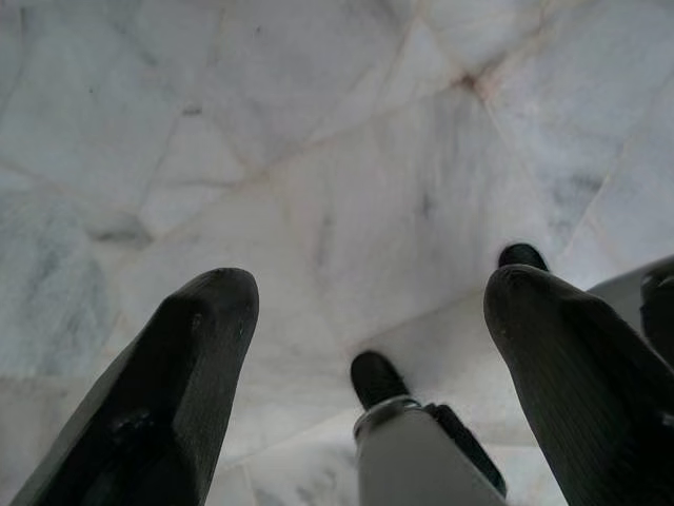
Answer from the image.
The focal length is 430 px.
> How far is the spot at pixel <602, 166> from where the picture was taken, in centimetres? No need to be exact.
66
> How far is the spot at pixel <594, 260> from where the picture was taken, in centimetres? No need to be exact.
64
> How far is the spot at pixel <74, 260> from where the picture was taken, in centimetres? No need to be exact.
73
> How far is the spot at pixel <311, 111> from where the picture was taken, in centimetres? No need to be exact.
70
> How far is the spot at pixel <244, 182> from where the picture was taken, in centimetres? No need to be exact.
70
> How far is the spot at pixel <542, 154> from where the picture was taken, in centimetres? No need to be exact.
67
